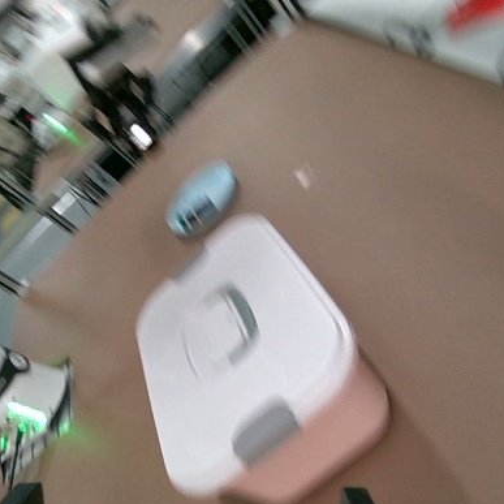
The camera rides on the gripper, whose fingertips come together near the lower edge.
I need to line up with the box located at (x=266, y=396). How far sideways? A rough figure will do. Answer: 0.05m right
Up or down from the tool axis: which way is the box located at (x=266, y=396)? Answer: down
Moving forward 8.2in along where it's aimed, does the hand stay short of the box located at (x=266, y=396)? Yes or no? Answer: yes
